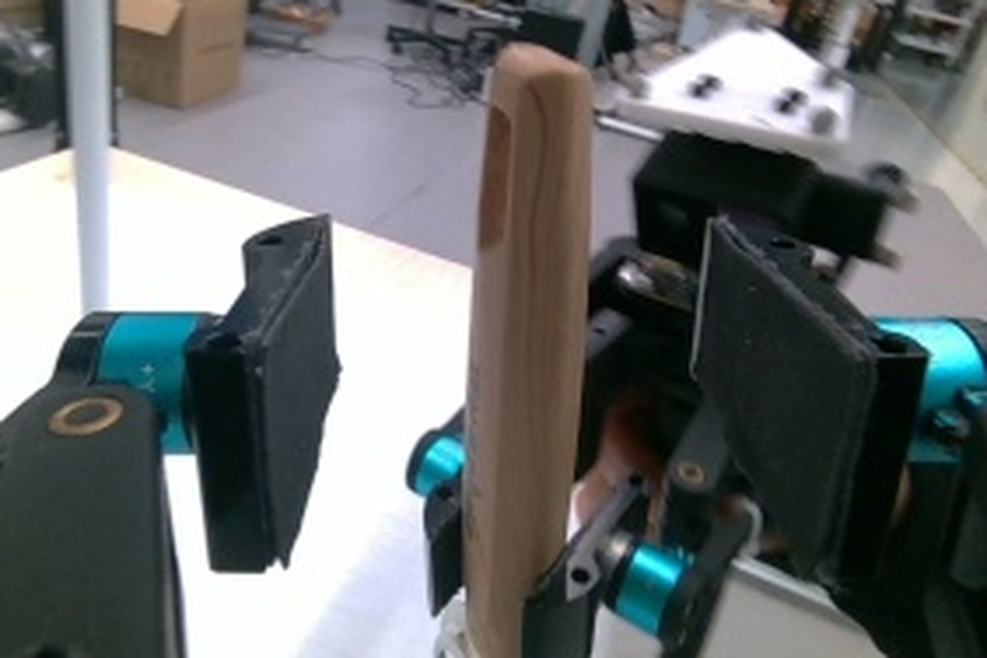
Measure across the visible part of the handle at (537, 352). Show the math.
True size ≈ 1.8 cm
Edge pixels: (472, 350), (584, 355)
Size in the image = √((584 − 472)² + (355 − 350)²) = 112 px
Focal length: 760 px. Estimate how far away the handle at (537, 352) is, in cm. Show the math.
Distance = focal length × true size / size in the image = 760 × 1.8 / 112 = 12.2 cm
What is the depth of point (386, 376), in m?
0.49
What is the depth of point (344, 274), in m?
0.60
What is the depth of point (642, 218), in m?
0.20
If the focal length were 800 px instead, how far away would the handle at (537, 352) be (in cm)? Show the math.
Distance = focal length × true size / size in the image = 800 × 1.8 / 112 = 12.9 cm
